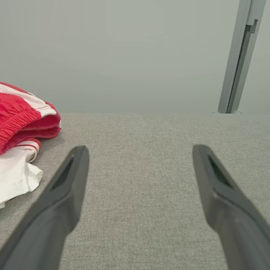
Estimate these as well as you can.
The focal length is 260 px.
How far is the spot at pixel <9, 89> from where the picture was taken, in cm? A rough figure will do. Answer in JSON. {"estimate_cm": 36}
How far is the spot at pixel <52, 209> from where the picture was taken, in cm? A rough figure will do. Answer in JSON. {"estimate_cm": 8}
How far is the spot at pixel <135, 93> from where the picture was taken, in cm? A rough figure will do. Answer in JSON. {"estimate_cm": 76}
